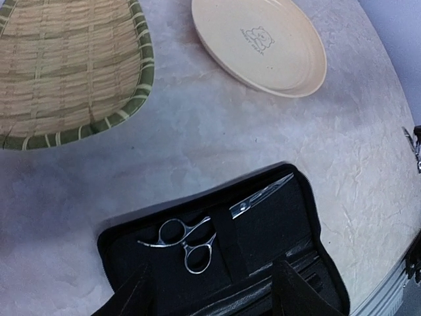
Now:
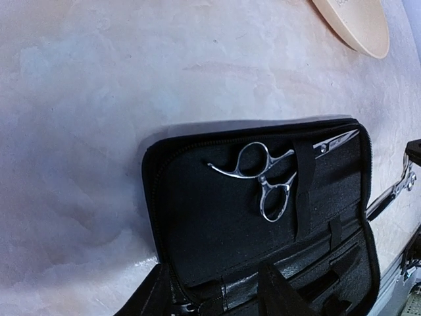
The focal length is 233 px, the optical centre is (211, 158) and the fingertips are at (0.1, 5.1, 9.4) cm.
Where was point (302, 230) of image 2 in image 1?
[236, 274]
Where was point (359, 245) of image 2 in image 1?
[318, 274]
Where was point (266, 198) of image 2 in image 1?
[189, 257]
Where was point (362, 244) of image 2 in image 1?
[323, 272]
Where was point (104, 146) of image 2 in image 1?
[74, 237]
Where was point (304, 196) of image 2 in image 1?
[232, 248]
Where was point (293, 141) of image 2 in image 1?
[208, 209]
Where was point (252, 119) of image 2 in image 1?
[173, 199]
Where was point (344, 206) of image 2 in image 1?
[288, 244]
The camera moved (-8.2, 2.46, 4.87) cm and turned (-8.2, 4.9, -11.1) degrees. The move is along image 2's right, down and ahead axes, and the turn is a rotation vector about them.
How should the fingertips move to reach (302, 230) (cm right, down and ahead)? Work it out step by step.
In image 1: (236, 274)
Lens distortion: significant, but it mostly cancels in the depth
Without the rotation = (236, 274) rotated by (8.2, -4.9, 11.1) degrees = (197, 235)
Disparity in x = 197 − 302 = -105 px
Pixels from centre = 197 − 211 = -14 px
Depth = (focal length × move right − pixels from centre × move ahead) ÷ disparity = (233 × (-8.2) − (-14) × 4.87) ÷ (-105) = (-1910.6 − (-68.18)) ÷ (-105) = -1842.42 ÷ (-105) = 17.5 cm
Right of the camera ≈ 7.5 cm
Down from the camera ≈ 5.9 cm
Offset = (right, down, depth) − fingertips = (7.5, 5.9, 17.5) − (0.1, 5.1, 9.4) = (7.4, 0.8, 8.1) cm
Between the fingers? no
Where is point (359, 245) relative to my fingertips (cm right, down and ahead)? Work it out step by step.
In image 1: (318, 274)
Lens distortion: too large to triangulate
Depth by eye ≈ 20.5 cm
Right of the camera ≈ 16.1 cm
Down from the camera ≈ 9.4 cm
Offset = (right, down, depth) − fingertips = (16.1, 9.4, 20.5) − (0.1, 5.1, 9.4) = (16.0, 4.3, 11.1) cm
Between the fingers? no
